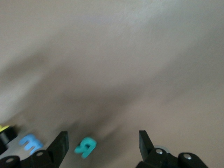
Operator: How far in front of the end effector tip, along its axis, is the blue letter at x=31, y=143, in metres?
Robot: around 0.07 m
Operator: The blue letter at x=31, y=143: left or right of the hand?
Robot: left
